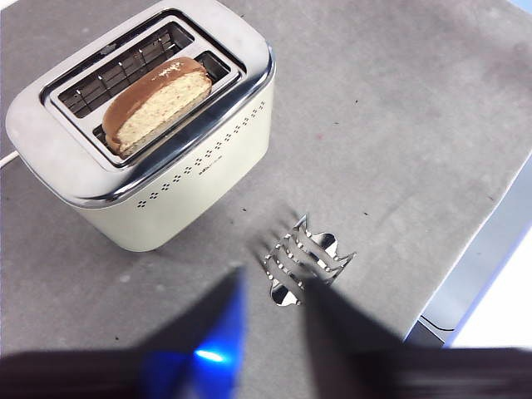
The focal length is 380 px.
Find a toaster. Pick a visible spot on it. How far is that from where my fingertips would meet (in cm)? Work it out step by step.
Where the fingertips would meet: at (272, 276), depth ≈ 13.3 cm
Toaster: at (143, 197), depth ≈ 34.8 cm
Ahead = object depth - fingertip depth = 34.8 - 13.3 = 21.5 cm
Right of the fingertips ≈ -11.9 cm
Down from the fingertips ≈ -2.9 cm
Total distance = √(ahead² + right² + down²) = √(21.5² + (-11.9)² + (-2.9)²) = 24.7 cm
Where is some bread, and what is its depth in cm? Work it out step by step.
Position in the image: (178, 85)
Edges: (105, 138), (202, 66)
Size in the image = √((202 - 105)² + (138 - 66)²) = 121 px
Actual size ≈ 10.4 cm
Depth = focal length · actual size / size in the image = 380 · 10.4 / 121 = 32.7 cm
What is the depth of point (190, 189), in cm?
40.5
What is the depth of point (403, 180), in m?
0.54
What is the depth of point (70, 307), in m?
0.46
